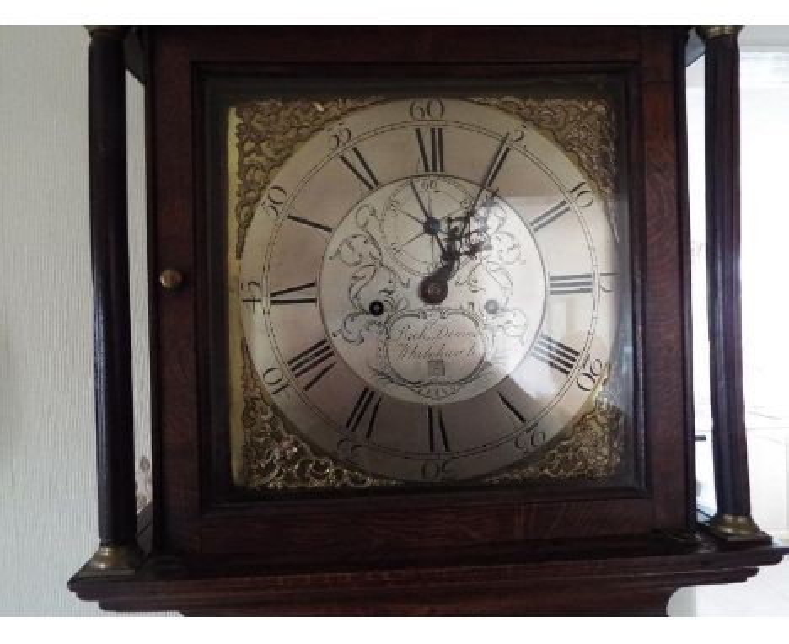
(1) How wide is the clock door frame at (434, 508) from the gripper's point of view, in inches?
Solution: around 16.9 in
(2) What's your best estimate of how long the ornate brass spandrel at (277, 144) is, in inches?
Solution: around 5.8 in
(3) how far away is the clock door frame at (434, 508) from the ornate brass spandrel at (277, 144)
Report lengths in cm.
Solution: around 30.8 cm
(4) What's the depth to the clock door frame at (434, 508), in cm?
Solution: around 76.6 cm
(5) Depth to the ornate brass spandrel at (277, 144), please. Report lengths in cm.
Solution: around 77.6 cm
